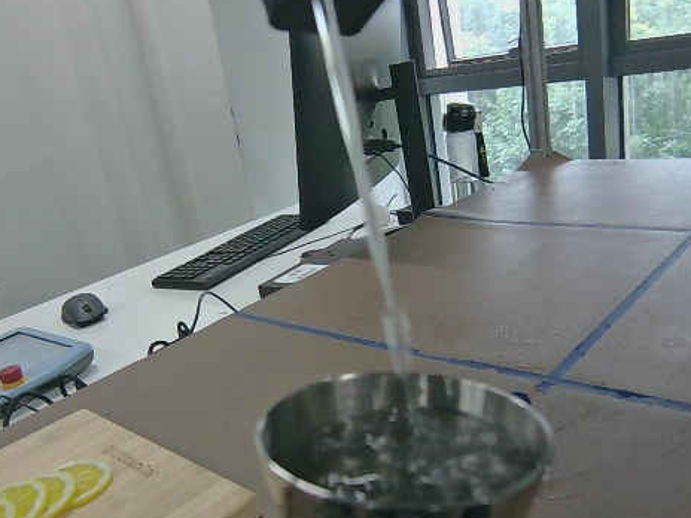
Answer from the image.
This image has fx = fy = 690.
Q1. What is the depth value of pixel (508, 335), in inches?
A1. Roughly 25.3 in.

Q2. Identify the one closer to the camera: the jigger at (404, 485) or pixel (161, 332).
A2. The jigger at (404, 485).

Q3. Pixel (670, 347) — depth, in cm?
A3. Roughly 57.3 cm.

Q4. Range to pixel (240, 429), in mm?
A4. Roughly 554 mm.

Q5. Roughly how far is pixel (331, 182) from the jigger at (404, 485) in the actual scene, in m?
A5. Roughly 0.883 m.

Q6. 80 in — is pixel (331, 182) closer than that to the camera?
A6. Yes.

